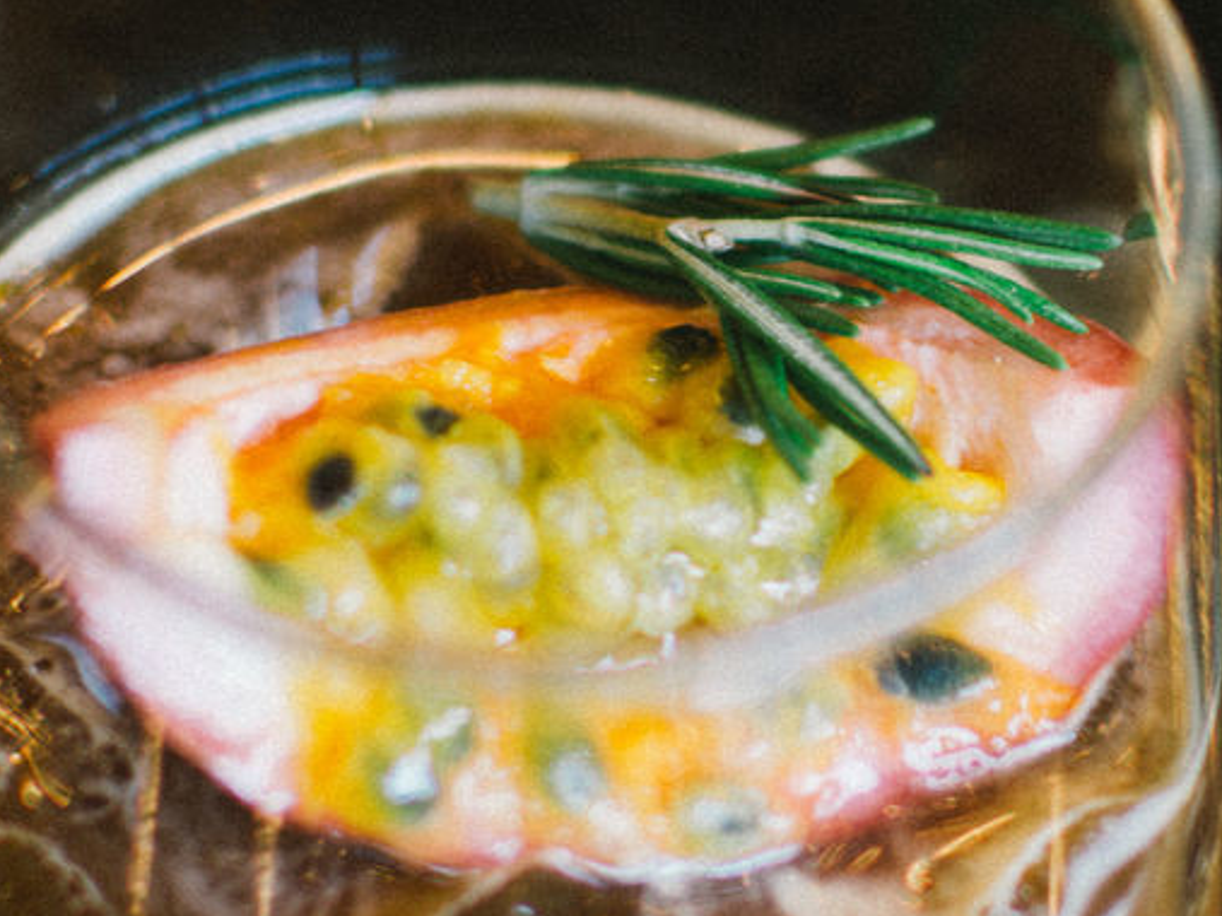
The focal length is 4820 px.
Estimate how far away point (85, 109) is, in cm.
32.1
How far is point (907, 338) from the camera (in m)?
0.286
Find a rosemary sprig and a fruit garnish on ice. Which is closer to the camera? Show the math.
Rosemary sprig: at (806, 263), depth ≈ 28.8 cm
Fruit garnish on ice: at (613, 543), depth ≈ 26.0 cm
Compare the depths: 26.0 < 28.8
Closer: fruit garnish on ice
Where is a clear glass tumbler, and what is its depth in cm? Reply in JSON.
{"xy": [410, 861], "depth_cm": 25.8}
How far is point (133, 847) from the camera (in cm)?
26.5
